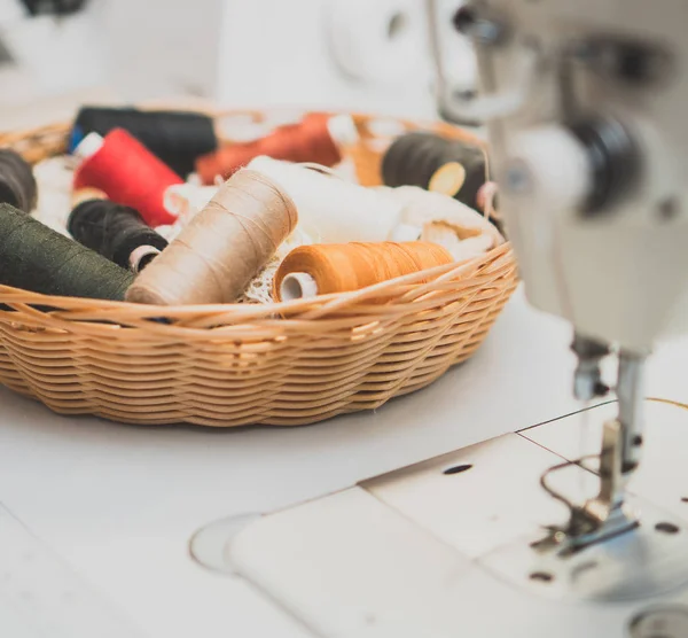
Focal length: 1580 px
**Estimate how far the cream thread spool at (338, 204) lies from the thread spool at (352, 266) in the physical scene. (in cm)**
7.5 centimetres

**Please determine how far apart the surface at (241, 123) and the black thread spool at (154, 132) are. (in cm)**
5.3 centimetres

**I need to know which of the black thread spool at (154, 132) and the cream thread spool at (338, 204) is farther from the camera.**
the black thread spool

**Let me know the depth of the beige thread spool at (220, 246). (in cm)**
63.1 centimetres

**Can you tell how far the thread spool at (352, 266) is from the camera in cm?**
63.2 centimetres

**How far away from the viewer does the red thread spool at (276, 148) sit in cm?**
81.5 centimetres

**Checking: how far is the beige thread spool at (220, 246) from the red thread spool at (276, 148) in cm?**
19.3 centimetres

